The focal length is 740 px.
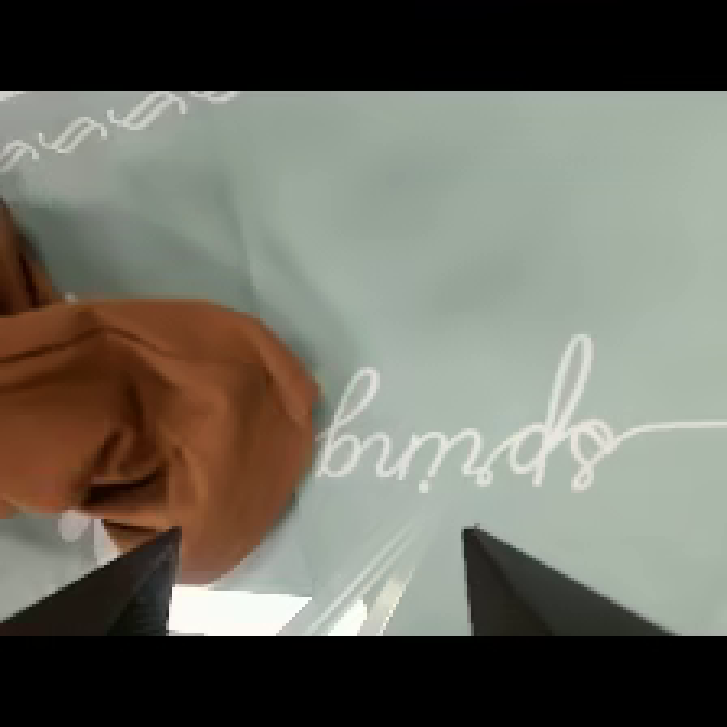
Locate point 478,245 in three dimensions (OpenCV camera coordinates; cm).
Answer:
(4.7, -4.6, 21.4)

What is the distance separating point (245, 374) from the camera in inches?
10.07

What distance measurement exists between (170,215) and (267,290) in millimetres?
46

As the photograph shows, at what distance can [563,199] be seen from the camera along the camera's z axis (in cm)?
19.9

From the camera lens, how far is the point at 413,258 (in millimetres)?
224

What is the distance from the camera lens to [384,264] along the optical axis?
0.230 metres

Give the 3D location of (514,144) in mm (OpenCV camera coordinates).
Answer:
(53, -70, 200)

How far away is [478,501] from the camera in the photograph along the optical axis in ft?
0.785

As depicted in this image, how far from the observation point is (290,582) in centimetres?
28.9

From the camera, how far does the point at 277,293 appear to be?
0.827 feet

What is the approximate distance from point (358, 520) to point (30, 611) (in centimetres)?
14.2

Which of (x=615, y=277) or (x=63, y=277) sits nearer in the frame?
(x=615, y=277)

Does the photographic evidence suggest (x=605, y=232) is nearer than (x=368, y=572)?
Yes

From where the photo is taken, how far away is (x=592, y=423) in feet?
0.701

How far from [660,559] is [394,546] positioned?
0.279ft

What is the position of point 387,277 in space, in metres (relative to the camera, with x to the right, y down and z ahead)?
(0.022, -0.039, 0.230)

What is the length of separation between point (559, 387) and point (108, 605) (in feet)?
0.453

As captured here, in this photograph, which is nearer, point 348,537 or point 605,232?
point 605,232

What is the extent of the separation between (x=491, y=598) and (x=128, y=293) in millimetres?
180

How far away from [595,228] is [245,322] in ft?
0.380

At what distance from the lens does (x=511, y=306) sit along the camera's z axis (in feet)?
0.704
